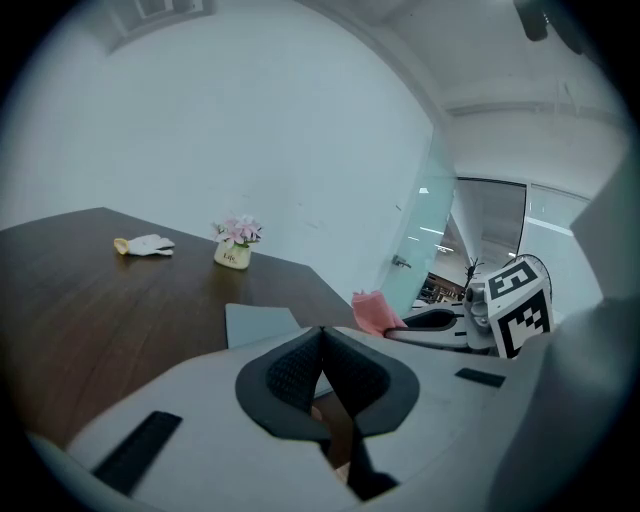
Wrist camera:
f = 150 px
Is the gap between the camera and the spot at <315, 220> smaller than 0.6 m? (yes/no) No.
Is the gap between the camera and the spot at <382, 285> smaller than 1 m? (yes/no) No.
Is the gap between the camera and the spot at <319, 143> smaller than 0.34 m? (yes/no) No.
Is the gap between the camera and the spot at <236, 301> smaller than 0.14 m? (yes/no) No.
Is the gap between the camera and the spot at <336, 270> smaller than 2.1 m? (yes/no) Yes.
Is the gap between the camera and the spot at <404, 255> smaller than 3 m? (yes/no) Yes.
